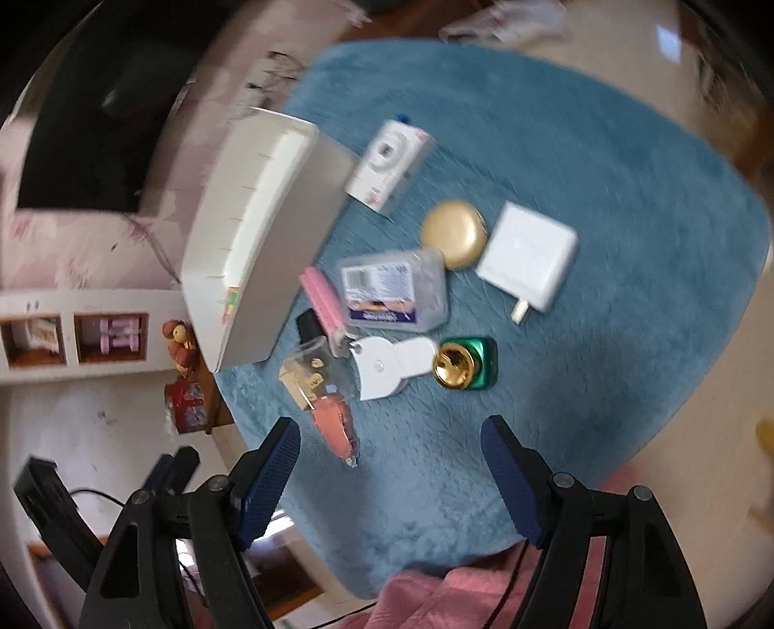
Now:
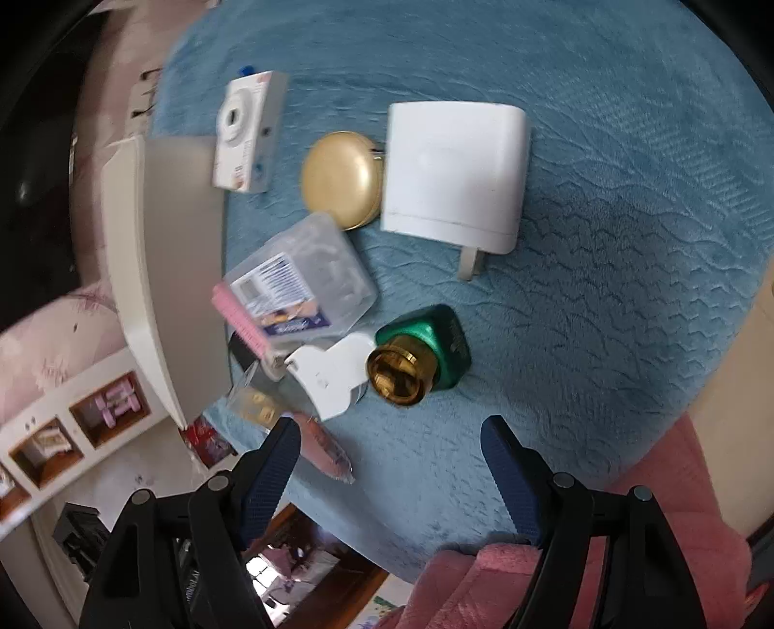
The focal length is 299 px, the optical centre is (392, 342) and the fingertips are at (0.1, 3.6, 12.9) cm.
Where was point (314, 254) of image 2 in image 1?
[420, 274]
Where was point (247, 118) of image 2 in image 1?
[398, 158]
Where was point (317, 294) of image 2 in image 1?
[416, 300]
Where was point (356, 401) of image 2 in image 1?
[399, 390]
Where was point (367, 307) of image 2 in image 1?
[439, 323]
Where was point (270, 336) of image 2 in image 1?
[351, 319]
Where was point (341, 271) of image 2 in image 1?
[432, 292]
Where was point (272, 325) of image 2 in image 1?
[362, 311]
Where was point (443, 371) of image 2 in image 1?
[481, 375]
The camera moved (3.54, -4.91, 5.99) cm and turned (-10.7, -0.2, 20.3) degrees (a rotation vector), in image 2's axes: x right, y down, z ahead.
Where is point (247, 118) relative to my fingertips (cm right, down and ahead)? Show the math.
In image 1: (398, 158)
Lens distortion: too large to triangulate
Estimated depth ~ 13.5 cm
Right of the camera ~ -9.3 cm
Down from the camera ~ -14.5 cm
From the fingertips = (right, down, depth) - fingertips = (-9.3, -14.5, 13.5) - (0.1, 3.6, 12.9) = (-9.4, -18.1, 0.6) cm
Would the fingertips close on that exact spot? no
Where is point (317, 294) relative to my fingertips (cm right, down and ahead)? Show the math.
In image 1: (416, 300)
Lens distortion: small
Corrected for the turn = (416, 300) rotated by (10.7, 0.2, -20.3) degrees = (391, 236)
Parallax in x = 391 - 317 = 74 px
Pixels from centre = 391 - 392 = -1 px
Depth = (focal length * move right - pixels from centre * move ahead) / parallax = (299 * 3.54 - (-1) * 5.99) / 74 = (1058.46 - (-5.99)) / 74 = 1064.45 / 74 = 14.4 cm
Right of the camera ~ -3.8 cm
Down from the camera ~ -2.4 cm
From the fingertips = (right, down, depth) - fingertips = (-3.8, -2.4, 14.4) - (0.1, 3.6, 12.9) = (-3.9, -6.0, 1.5) cm
Would the fingertips close on that exact spot? no
